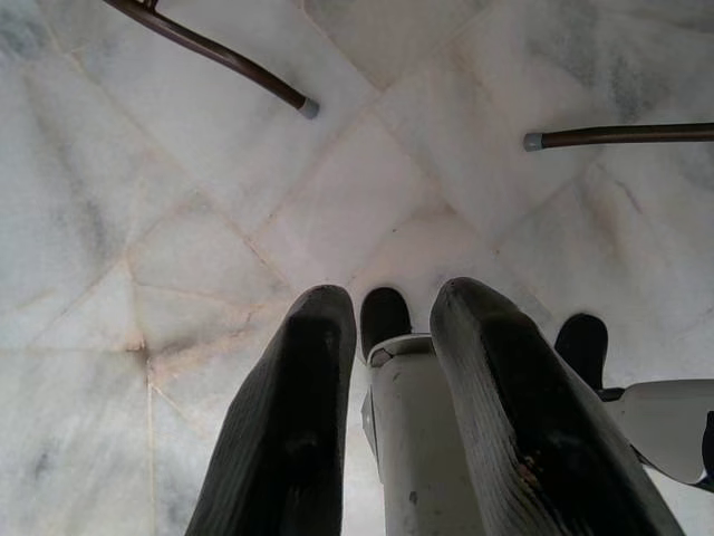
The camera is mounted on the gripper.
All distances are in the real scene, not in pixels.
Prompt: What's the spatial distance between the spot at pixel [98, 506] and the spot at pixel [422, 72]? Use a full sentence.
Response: The spot at pixel [422, 72] lies at a distance from the spot at pixel [98, 506] of about 81.3 centimeters.

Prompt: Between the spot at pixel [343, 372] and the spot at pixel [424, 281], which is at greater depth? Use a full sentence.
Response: Between the spot at pixel [343, 372] and the spot at pixel [424, 281], the greater distance from the camera belongs to the spot at pixel [424, 281].

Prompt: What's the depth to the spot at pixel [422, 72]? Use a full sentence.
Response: The spot at pixel [422, 72] sits 68.8 centimeters from the camera.

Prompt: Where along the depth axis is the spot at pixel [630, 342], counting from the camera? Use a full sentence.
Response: The distance from the camera to the spot at pixel [630, 342] is 68.9 centimeters.

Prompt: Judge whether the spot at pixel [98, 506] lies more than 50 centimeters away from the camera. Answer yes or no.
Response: yes

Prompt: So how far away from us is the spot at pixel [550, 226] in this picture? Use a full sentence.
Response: The depth at the spot at pixel [550, 226] is 69.7 centimeters.

